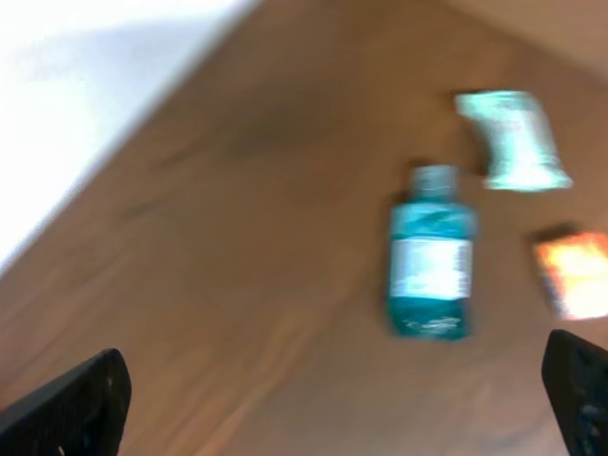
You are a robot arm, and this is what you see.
Suppose the robot wants the teal mouthwash bottle at x=433, y=223 to leave its view as fast as possible. Should it rotate the camera right or left?
Left
Should the camera swing left or right to bring the green wipes packet at x=503, y=112 toward the centre of the view?
Right
Suppose the photo fades out column by column, beginning on the left. Is the green wipes packet at x=503, y=112 gone before the middle of the picture?
No
